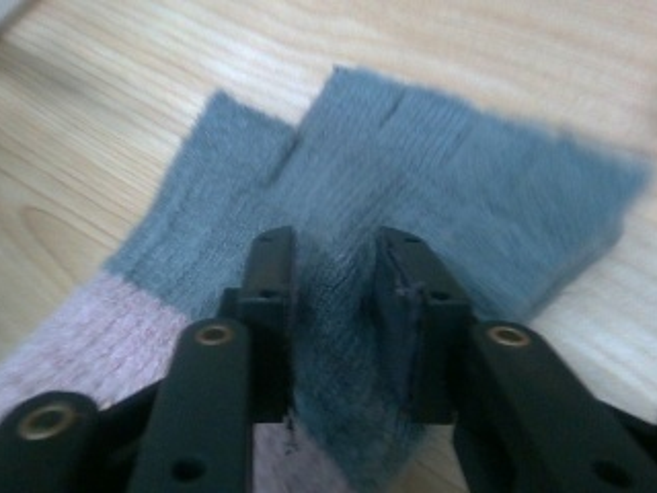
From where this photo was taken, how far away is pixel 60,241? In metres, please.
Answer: Looks like 0.147 m.
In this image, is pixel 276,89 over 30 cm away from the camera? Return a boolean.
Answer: False
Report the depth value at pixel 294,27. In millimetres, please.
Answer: 176 mm from the camera.
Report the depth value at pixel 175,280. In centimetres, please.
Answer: The camera is 11.2 cm from pixel 175,280.
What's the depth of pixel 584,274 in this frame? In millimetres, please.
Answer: Depth: 134 mm.
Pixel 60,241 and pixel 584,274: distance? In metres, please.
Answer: Roughly 0.166 m.
